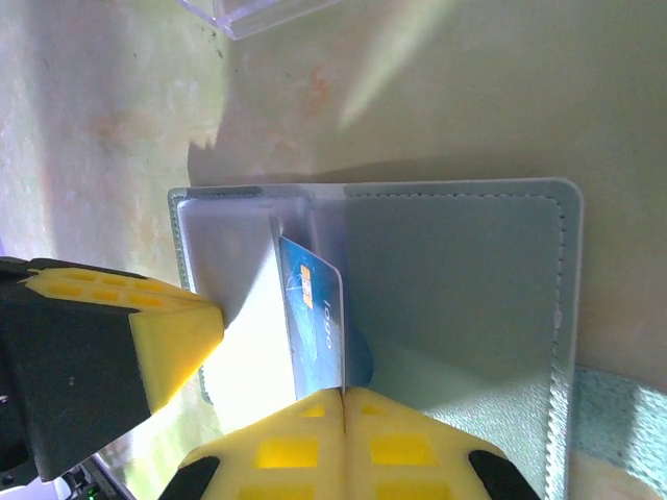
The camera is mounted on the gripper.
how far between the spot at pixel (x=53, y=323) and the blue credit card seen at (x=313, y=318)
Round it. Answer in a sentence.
The distance of the spot at pixel (x=53, y=323) from the blue credit card seen at (x=313, y=318) is about 7 cm.

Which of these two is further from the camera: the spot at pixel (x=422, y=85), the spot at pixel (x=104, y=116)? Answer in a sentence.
Of the spot at pixel (x=422, y=85) and the spot at pixel (x=104, y=116), the one sitting further away is the spot at pixel (x=104, y=116).

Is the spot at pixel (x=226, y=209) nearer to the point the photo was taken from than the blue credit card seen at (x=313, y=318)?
no

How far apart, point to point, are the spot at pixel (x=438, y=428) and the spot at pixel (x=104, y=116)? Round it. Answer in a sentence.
Measured in 3D, the distance from the spot at pixel (x=438, y=428) to the spot at pixel (x=104, y=116) is 23 cm.

